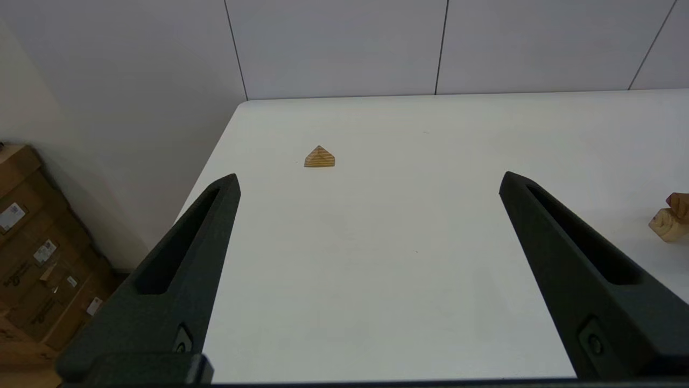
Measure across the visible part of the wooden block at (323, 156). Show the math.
True size ~ 4.3 cm
Endpoints: (307, 156), (333, 156)
Size in the image = 333 - 307 = 26 px
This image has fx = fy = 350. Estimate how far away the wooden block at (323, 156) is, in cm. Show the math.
Depth = focal length * true size / size in the image = 350 * 4.3 / 26 = 57.9 cm
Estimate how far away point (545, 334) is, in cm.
33.0
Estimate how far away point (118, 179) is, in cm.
88.9
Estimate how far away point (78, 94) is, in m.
0.73
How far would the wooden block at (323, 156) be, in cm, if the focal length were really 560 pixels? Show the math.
Depth = focal length * true size / size in the image = 560 * 4.3 / 26 = 92.6 cm
